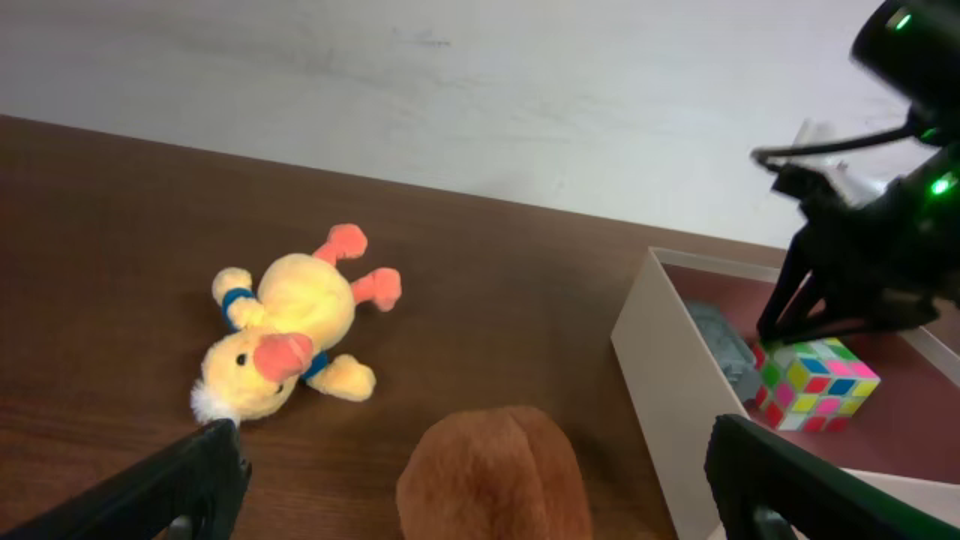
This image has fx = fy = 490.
(1) If you moved straight from the lens to each object at the same pace, which trip, to the cube @ x=818, y=387 or the brown plush, would be quicker?
1. the brown plush
2. the cube
Solution: 1
(2) For a vector drawn from the brown plush to the cube @ x=818, y=387 in image coordinates, does its horizontal component point right or left?
1. right
2. left
Solution: 1
(3) Is the cube @ x=818, y=387 most distant from the right or left edge of the photo?
1. right
2. left
Solution: 2
